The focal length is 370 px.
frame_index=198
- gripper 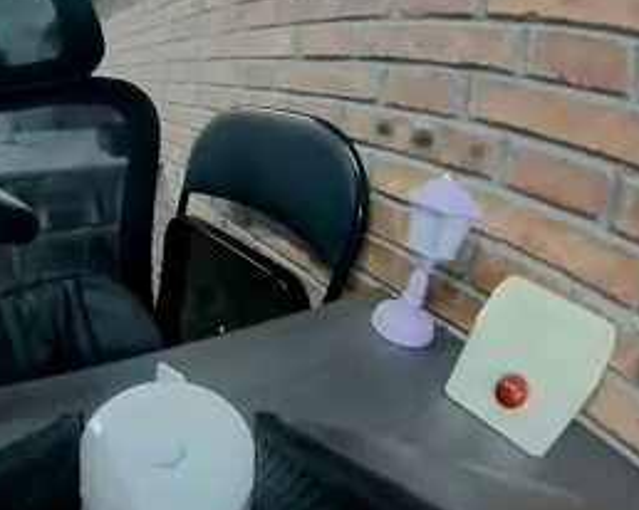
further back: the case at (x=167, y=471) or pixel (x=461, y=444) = pixel (x=461, y=444)
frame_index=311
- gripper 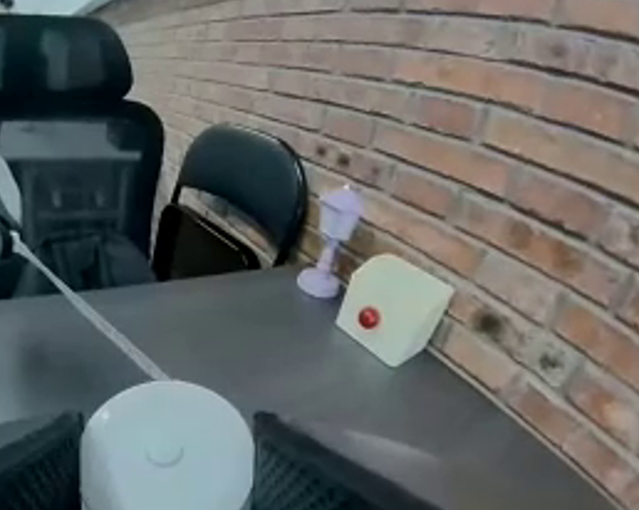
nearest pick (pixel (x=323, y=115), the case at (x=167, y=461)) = case at (x=167, y=461)
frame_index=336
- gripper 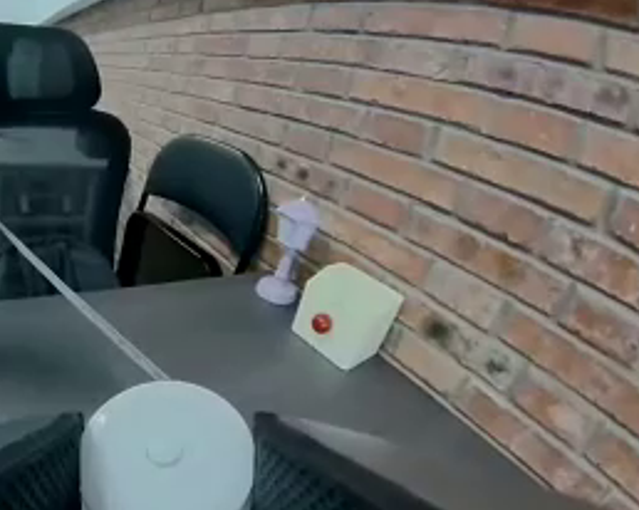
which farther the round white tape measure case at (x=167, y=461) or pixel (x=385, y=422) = pixel (x=385, y=422)
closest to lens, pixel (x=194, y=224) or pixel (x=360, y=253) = pixel (x=360, y=253)
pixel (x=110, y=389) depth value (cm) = 36.6
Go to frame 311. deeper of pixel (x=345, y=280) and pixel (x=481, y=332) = pixel (x=345, y=280)
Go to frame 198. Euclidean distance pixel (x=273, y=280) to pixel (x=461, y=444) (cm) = 35.6
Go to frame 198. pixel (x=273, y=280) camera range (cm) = 60.1
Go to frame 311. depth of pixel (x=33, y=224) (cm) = 48.4
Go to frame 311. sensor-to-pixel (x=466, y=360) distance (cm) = 58.0
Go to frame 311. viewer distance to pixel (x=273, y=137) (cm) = 80.6
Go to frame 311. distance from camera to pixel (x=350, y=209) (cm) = 60.5
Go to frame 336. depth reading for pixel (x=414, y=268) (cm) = 60.4
